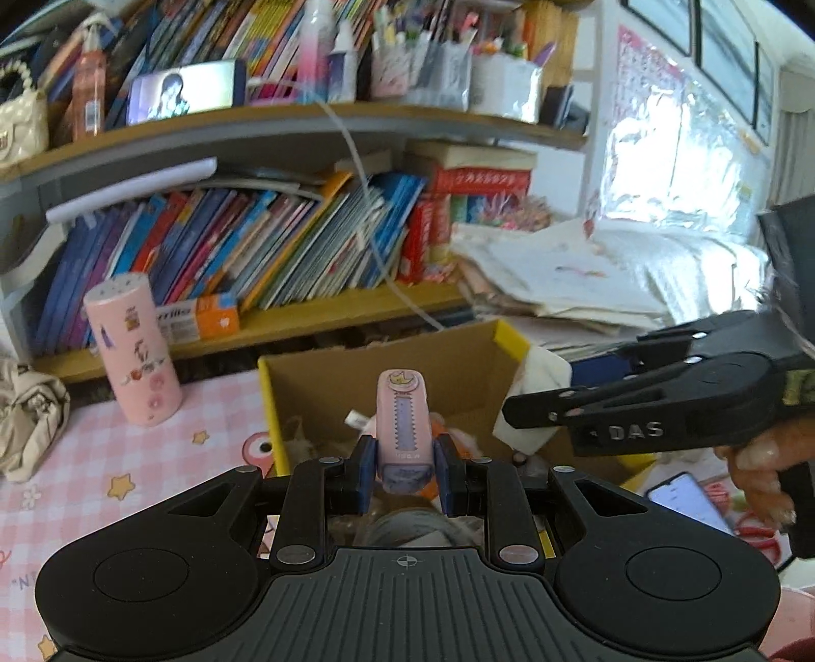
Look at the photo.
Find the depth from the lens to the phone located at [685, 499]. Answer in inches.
about 11.9 inches

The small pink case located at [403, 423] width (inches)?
about 0.9 inches

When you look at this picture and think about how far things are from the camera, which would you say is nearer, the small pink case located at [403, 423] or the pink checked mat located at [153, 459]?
the small pink case

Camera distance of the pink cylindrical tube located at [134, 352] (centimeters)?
about 32.5 centimeters

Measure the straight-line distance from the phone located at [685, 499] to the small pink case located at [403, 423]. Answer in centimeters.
about 35.3 centimeters

